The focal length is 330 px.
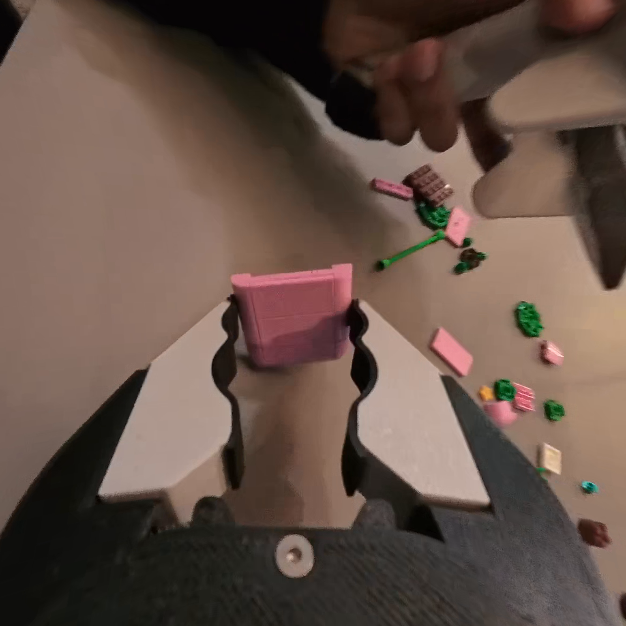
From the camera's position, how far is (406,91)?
0.519 feet

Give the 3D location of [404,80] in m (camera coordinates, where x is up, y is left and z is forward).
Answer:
(0.102, -0.040, 0.153)

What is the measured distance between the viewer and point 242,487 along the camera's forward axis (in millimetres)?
137

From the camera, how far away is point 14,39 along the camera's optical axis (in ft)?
0.491

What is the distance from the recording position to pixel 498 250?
0.927 ft

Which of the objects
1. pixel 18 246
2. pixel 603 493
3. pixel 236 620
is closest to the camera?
pixel 236 620

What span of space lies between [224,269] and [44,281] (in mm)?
74

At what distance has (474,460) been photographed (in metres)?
0.069

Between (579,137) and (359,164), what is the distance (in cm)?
11.8

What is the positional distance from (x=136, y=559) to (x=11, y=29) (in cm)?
23.4

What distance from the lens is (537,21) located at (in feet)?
0.436

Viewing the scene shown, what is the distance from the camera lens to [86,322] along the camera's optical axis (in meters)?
0.128

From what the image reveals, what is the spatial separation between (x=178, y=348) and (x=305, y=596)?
74 millimetres

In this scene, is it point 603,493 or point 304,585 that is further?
point 603,493

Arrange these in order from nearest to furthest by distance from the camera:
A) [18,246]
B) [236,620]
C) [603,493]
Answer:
[236,620]
[18,246]
[603,493]

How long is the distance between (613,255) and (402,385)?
138mm

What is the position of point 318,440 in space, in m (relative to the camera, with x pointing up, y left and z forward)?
(-0.064, -0.002, 0.160)

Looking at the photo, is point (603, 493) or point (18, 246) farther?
point (603, 493)

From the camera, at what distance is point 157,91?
6.95 inches

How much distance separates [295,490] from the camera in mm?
147

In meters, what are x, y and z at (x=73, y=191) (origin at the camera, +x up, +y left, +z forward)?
(0.053, 0.106, 0.141)

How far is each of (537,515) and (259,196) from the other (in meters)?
0.178
